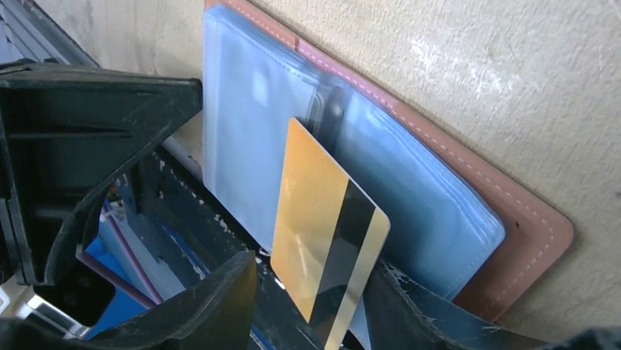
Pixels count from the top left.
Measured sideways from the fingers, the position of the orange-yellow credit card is 0.8 centimetres right.
